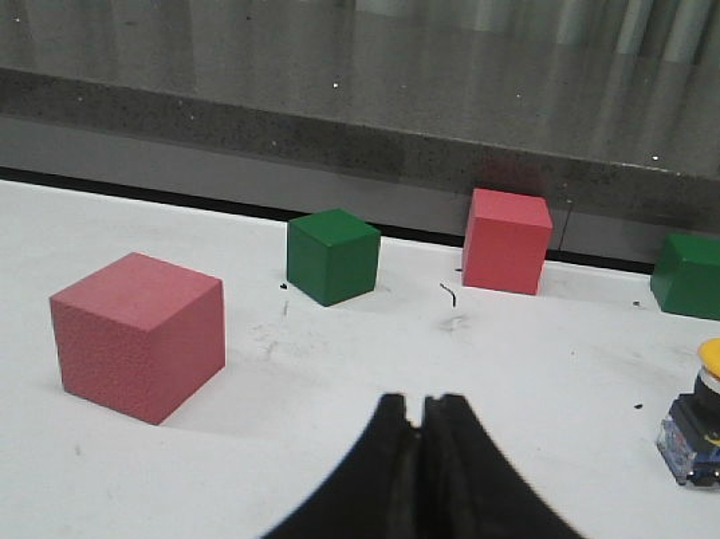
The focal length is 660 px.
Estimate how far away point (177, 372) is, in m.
0.34
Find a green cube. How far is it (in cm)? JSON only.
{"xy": [696, 275], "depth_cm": 50.6}
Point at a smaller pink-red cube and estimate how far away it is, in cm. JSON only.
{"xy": [508, 240], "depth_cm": 49.5}
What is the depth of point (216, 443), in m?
0.33
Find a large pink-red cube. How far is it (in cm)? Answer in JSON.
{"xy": [138, 334], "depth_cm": 31.3}
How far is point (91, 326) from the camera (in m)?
0.32
